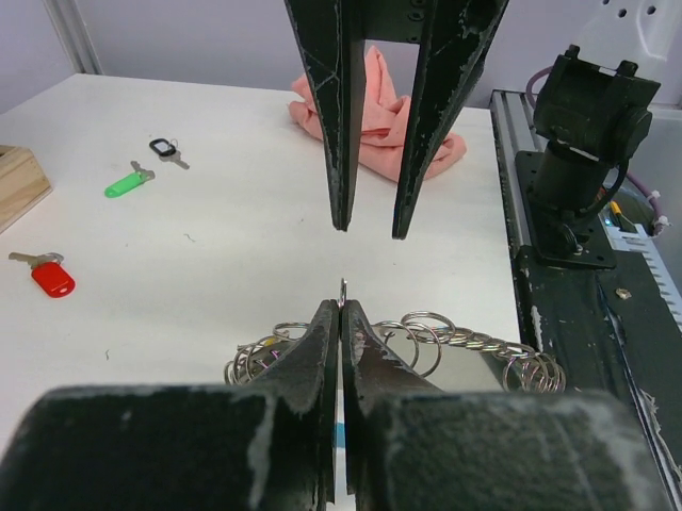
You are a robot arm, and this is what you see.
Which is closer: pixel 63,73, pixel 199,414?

pixel 199,414

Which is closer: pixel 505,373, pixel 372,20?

pixel 372,20

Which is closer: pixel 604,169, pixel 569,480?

pixel 569,480

